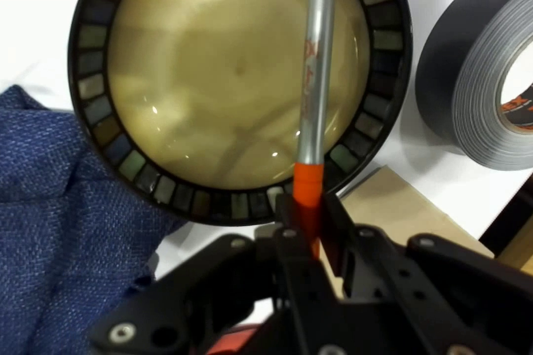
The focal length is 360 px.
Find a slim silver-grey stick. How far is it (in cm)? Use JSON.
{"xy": [315, 88], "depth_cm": 14.8}
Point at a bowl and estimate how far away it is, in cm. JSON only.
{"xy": [198, 99], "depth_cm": 26.6}
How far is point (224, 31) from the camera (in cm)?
24.6
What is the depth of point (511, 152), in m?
0.293
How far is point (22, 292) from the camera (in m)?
0.266
